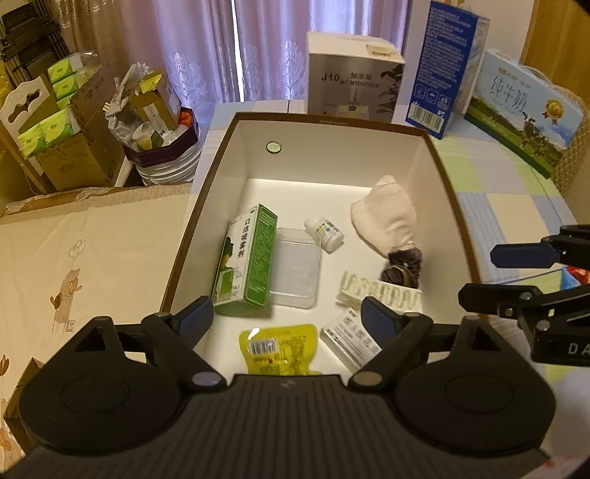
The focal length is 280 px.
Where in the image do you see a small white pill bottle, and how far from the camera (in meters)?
(324, 232), 0.319 meters

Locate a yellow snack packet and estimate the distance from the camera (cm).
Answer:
(278, 348), 25.2 cm

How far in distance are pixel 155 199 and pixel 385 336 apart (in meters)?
0.802

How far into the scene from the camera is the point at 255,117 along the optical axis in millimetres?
314

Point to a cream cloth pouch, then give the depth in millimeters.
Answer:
[385,214], 319 millimeters

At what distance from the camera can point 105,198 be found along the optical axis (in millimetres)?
768

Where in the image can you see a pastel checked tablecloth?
[490,206]

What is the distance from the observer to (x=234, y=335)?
0.272 meters

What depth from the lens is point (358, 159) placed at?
1.151ft

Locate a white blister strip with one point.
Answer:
(379, 293)

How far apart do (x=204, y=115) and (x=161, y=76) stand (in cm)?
64.4

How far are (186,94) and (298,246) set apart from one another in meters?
1.372

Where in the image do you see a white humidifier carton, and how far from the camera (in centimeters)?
[354,77], 31.9 centimeters

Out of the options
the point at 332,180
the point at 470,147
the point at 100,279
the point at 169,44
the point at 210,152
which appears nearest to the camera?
the point at 332,180

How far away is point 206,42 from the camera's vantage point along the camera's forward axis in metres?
1.080

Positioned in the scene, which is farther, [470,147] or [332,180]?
[470,147]

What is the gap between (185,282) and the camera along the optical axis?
0.682 ft

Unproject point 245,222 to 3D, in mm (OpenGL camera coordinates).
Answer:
(-48, 12, -299)

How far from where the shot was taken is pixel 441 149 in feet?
1.514

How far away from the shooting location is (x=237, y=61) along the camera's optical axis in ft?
3.795

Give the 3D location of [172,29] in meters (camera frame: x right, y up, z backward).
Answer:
(-0.578, 1.013, -0.988)

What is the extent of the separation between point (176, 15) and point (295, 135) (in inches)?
48.65

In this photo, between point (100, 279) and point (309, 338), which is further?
point (100, 279)
